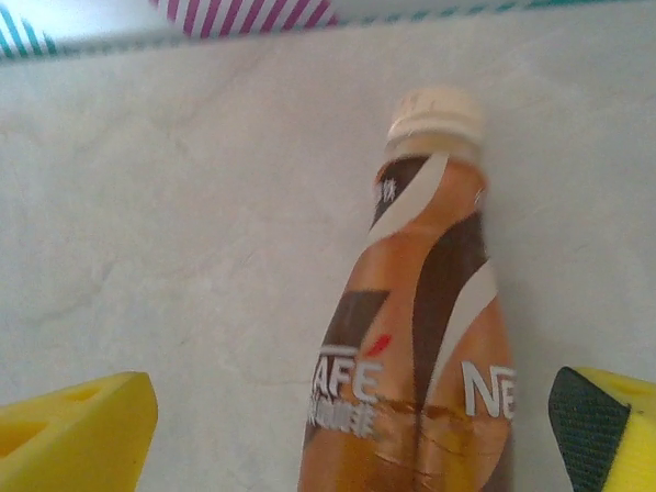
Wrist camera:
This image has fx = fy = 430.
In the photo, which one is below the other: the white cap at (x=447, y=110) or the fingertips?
The fingertips.

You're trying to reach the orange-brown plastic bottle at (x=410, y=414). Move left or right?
Right.

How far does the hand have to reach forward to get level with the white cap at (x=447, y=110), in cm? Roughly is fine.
9 centimeters.

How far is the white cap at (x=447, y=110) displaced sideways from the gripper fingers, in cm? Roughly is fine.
Right: 3 centimeters.

